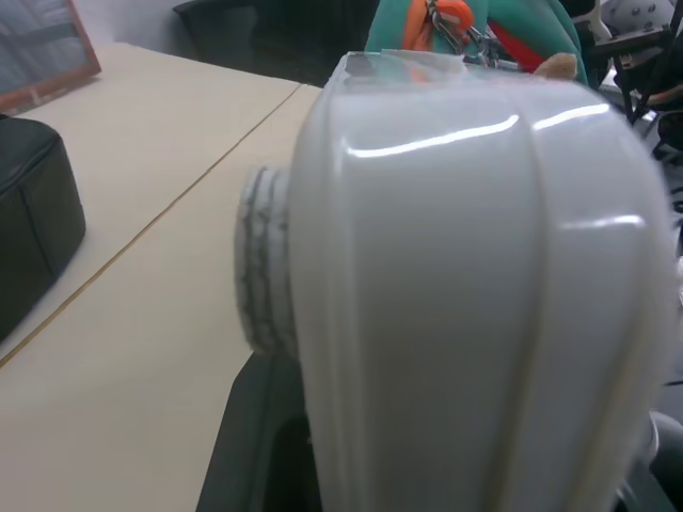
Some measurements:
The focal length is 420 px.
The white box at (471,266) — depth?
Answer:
4.6 centimeters
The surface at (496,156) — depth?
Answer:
4.9 centimeters
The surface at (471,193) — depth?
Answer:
4.7 centimeters
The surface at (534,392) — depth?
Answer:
4.8 centimeters
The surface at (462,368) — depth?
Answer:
4.6 centimeters
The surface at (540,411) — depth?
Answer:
4.8 centimeters
